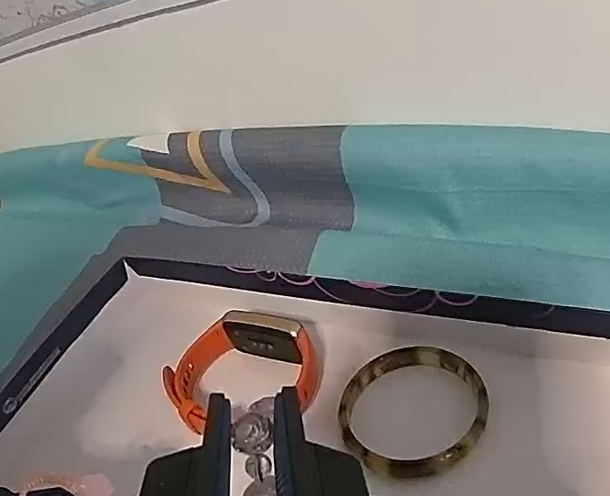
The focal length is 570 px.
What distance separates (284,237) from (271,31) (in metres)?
0.127

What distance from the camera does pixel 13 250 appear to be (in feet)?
1.460

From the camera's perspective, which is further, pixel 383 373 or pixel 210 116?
pixel 210 116

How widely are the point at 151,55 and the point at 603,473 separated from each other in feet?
1.219

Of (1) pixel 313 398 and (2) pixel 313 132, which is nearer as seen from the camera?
(1) pixel 313 398

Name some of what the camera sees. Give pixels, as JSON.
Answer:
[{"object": "crystal bead strand", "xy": [256, 467]}]

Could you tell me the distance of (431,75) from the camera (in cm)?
30.0

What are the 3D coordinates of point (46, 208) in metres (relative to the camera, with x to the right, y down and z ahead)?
(-0.246, -0.040, 0.497)

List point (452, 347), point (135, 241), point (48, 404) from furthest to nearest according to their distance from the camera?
1. point (135, 241)
2. point (48, 404)
3. point (452, 347)

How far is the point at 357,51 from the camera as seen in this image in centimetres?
31.1

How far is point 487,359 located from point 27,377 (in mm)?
229

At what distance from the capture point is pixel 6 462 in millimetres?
240

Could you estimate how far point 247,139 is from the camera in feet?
1.219

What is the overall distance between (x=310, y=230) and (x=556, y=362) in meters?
0.168

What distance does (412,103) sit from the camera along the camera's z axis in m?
0.317

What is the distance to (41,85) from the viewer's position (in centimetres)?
45.3

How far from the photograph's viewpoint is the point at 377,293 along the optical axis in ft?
0.810

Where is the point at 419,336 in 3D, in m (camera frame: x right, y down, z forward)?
(0.052, 0.039, 0.246)
